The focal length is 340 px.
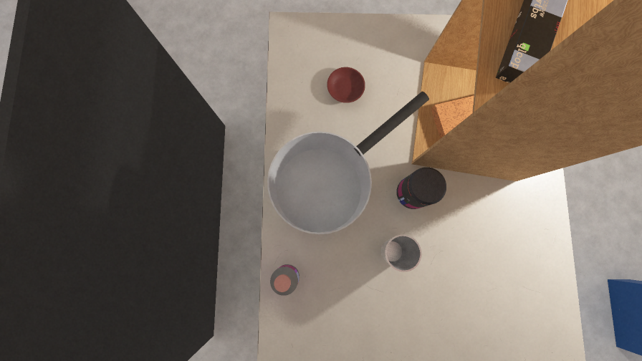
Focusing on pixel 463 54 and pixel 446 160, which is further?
pixel 463 54

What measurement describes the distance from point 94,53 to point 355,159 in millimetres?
580

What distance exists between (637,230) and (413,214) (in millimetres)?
1632

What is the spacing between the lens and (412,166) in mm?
781

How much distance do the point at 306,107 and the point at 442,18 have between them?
40.7cm

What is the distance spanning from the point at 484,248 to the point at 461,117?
29.7 centimetres

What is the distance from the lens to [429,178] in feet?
2.182

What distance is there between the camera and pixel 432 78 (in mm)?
813

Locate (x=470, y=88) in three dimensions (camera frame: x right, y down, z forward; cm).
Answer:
(35.4, -21.8, 81.0)

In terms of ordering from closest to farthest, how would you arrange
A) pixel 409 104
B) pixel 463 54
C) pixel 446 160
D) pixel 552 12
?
pixel 552 12, pixel 409 104, pixel 446 160, pixel 463 54

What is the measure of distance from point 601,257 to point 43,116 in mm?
2167

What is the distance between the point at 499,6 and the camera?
507 mm

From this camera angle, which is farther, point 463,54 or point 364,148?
point 463,54

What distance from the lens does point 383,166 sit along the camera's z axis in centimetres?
78.0

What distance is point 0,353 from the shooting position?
49.8cm

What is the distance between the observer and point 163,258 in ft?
3.395

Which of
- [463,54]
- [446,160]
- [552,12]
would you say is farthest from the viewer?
[463,54]

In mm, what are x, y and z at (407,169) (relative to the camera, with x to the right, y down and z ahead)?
(197, -25, 780)

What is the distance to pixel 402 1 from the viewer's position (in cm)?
186.6

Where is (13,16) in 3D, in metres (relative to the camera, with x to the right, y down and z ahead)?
(-1.626, -0.865, 1.808)

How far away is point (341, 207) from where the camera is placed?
759 mm

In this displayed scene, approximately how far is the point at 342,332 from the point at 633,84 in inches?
24.46
